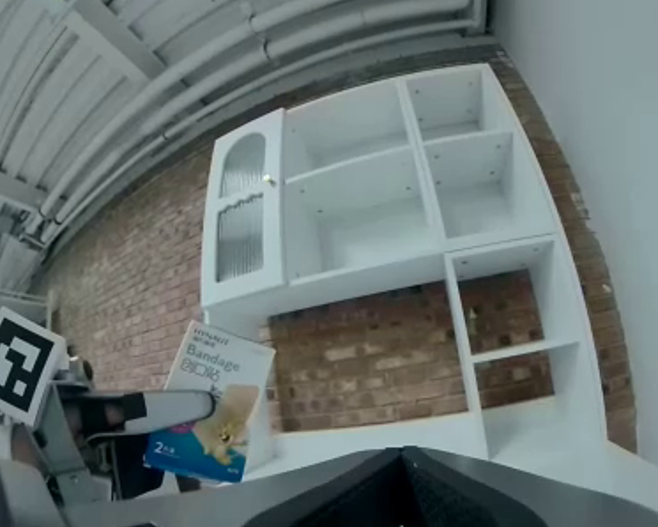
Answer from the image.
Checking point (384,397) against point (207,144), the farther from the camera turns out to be point (207,144).
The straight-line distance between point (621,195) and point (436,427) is 0.95 meters.
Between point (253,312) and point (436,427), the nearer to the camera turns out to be point (436,427).
